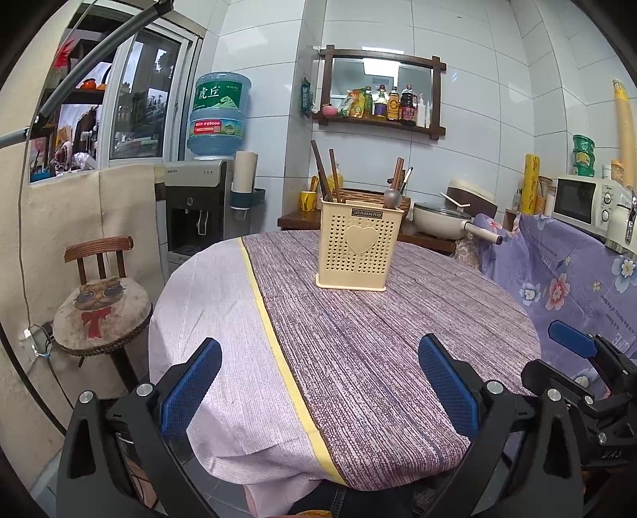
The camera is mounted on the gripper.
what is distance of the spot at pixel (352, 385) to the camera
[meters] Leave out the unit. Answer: 0.232
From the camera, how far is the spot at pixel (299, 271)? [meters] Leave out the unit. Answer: 0.502
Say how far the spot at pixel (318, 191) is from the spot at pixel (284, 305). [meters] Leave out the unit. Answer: 1.103
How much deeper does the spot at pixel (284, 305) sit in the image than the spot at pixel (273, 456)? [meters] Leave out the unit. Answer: 0.214
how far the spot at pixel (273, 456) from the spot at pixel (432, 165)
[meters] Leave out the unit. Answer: 1.489
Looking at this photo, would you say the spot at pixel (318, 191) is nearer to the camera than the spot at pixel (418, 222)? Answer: no
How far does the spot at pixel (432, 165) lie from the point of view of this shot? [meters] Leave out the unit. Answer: 1.234
